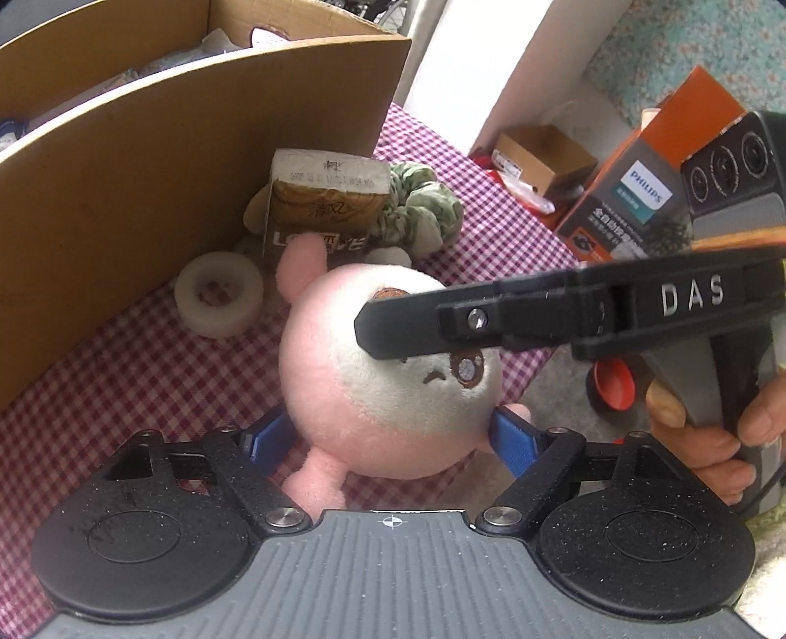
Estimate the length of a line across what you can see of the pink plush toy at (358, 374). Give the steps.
Physical size ~ 7.7 cm
Edges: (280, 377), (501, 371)
Size in pixels = sqrt((501 - 280)**2 + (377 - 371)**2) = 221 px
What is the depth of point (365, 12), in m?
0.845
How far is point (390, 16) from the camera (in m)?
0.900
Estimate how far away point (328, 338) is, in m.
0.110
